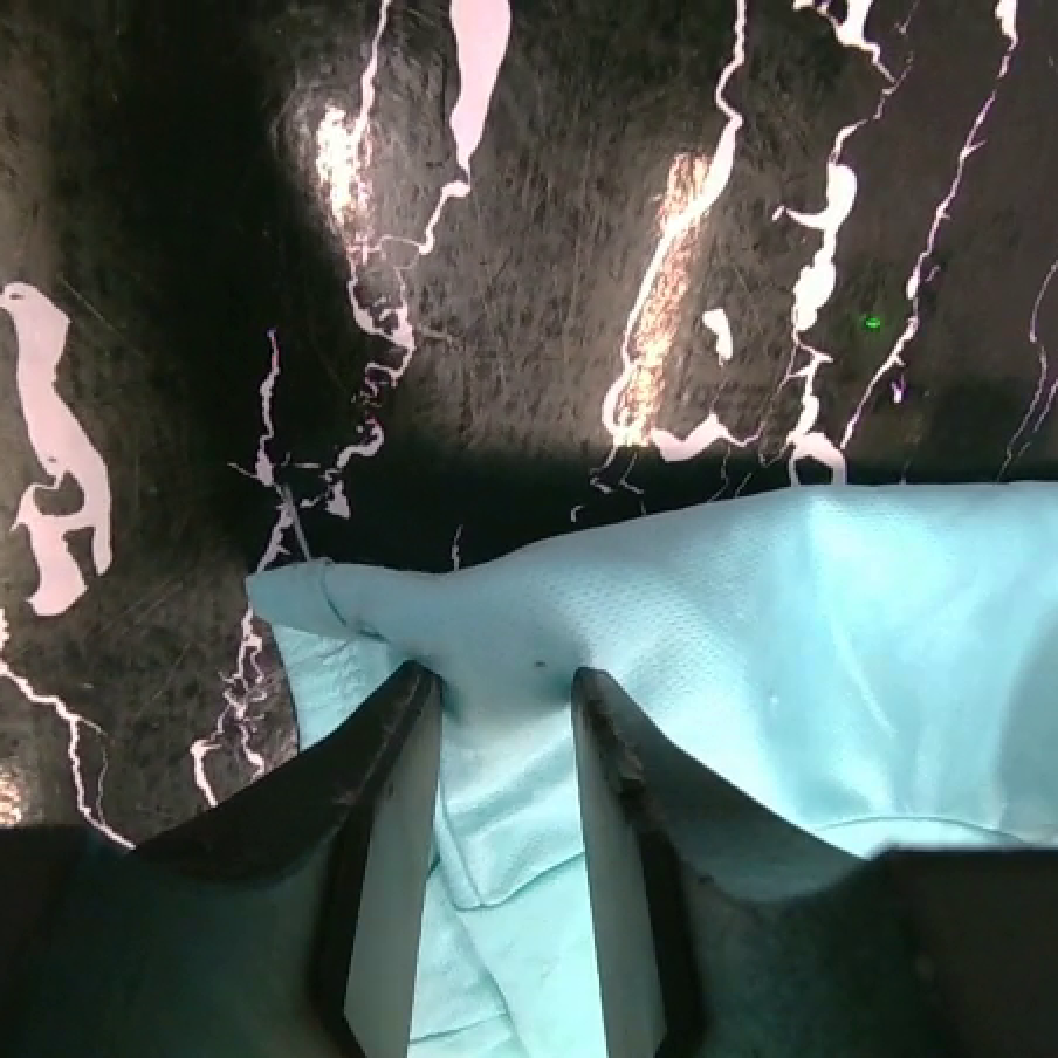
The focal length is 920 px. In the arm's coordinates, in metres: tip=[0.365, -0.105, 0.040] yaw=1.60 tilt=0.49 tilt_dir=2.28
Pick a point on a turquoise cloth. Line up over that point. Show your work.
Turquoise cloth: at (1017, 665)
Going straight down, the gripper lands at: (482, 648)
Error right in the picture ~ 0.145 m
Error up in the picture ~ -0.046 m
Picture right, in the arm's axes = (cos(yaw), sin(yaw)) = (cos(1.60), sin(1.60)) = (-0.029, 1.000)
Picture up, in the arm's axes = (-sin(yaw), cos(yaw)) = (-1.000, -0.029)
Move = error right * picture right + error up * picture up = 0.145 * (-0.029, 1.000) + (-0.046) * (-1.000, -0.029) = (0.042, 0.146) m
Goal = tip + move = (0.365, -0.105) + (0.042, 0.146) = (0.407, 0.041) m
Distance to move = sqrt(0.042**2 + 0.146**2) = 0.152 m
Lined up already (within 0.02 m)? 0.152 >= 0.02, so no
